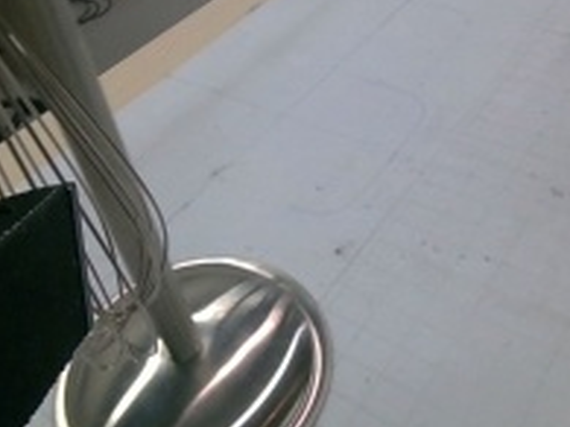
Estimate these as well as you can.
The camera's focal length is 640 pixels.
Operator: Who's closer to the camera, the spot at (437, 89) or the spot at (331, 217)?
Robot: The spot at (331, 217).
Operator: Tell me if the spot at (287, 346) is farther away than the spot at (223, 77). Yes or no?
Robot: No
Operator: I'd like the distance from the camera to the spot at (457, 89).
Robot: Close to 0.485 m.
